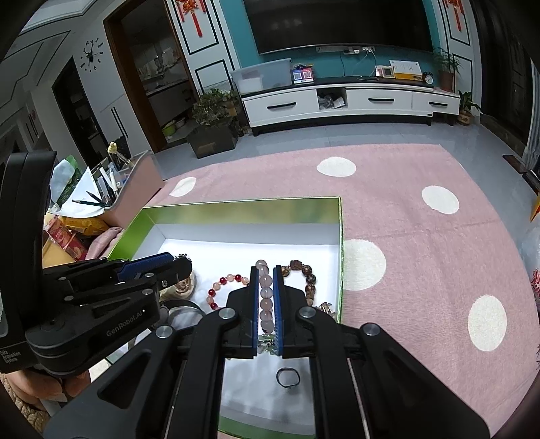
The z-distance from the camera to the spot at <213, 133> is 1.55 meters.
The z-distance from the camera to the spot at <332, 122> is 1.55 meters.
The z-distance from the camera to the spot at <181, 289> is 0.22 meters.
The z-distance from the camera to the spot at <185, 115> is 3.08 meters.
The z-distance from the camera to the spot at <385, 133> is 1.31 meters.
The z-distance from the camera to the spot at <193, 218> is 0.26 meters.
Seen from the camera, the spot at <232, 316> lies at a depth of 0.07 meters.
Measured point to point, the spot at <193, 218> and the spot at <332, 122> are 1.65 meters apart.
